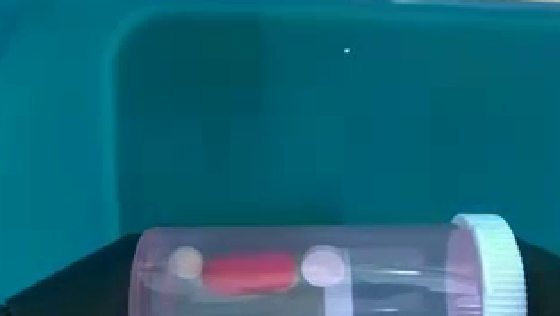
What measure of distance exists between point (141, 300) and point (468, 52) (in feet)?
0.327

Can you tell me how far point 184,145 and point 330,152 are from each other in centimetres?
3.8

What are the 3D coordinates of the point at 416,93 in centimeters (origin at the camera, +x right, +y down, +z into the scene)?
(3.5, -1.6, 14.9)

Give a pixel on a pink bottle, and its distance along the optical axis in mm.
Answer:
(323, 293), 92 mm

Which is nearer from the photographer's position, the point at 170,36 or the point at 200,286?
the point at 200,286

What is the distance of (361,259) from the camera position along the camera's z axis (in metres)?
0.093

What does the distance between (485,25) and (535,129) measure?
0.101 ft

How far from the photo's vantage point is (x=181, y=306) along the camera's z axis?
9.2 centimetres

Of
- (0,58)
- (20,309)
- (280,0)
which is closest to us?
(20,309)

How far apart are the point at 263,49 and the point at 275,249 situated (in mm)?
64

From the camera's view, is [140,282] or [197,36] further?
[197,36]

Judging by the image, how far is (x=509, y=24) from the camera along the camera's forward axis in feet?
0.470

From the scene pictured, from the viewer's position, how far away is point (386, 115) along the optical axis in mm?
150

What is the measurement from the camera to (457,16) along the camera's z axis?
0.468 ft

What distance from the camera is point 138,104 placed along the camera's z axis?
14.7 centimetres

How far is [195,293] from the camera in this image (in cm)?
9.3

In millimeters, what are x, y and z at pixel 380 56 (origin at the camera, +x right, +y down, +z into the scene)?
(25, -25, 145)

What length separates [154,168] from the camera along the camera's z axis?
153 millimetres
